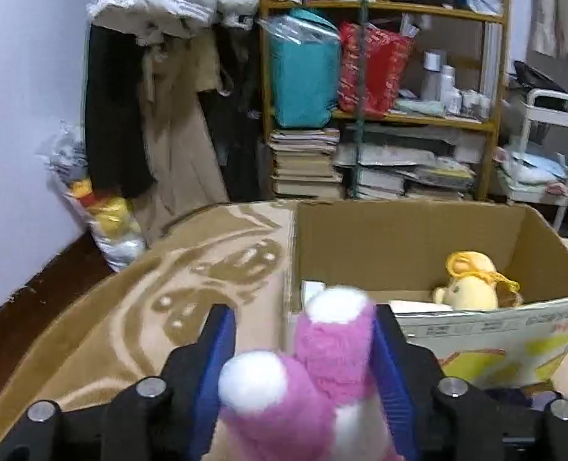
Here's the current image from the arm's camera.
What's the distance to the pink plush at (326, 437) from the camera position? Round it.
around 10 cm
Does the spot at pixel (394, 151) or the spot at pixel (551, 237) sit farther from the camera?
the spot at pixel (394, 151)
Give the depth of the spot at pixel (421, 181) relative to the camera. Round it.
around 113 cm
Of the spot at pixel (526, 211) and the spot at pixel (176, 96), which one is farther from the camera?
the spot at pixel (176, 96)
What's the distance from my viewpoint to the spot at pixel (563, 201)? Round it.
around 85 cm
